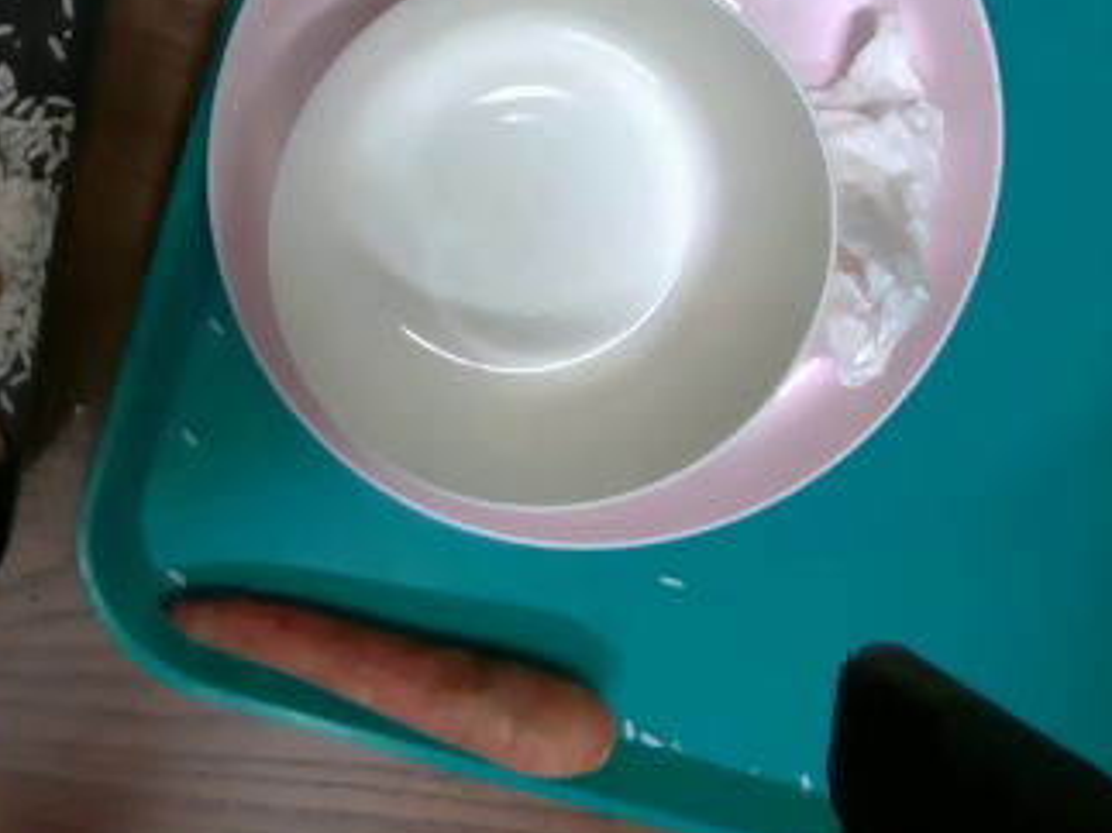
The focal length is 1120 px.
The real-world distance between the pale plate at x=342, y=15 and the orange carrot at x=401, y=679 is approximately 0.170 m.
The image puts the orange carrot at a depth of 0.294 m.
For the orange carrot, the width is 0.022 m.
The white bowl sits 0.280 m from the camera.
